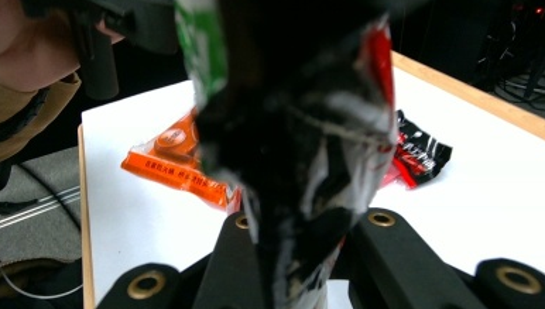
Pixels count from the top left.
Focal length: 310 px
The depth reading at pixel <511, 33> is 152 cm.
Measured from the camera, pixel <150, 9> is 13 cm away.
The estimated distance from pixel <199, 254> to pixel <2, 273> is 24 cm.
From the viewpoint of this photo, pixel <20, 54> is 20 cm away.
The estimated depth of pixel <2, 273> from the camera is 34 cm.
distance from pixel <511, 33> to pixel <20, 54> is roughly 197 cm
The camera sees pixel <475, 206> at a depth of 31 cm.
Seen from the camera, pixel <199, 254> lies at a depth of 29 cm.
